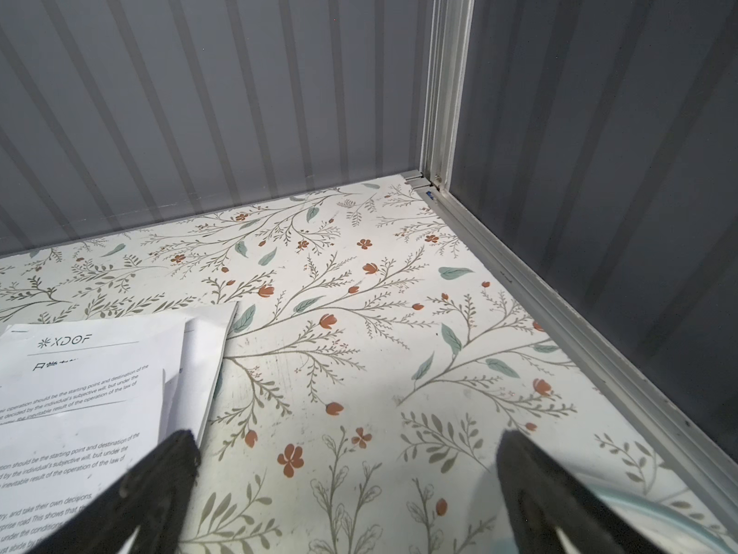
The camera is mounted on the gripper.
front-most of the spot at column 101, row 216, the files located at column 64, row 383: The files located at column 64, row 383
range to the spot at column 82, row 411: 215 mm
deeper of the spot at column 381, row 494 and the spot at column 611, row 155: The spot at column 611, row 155
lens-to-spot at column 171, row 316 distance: 278 mm
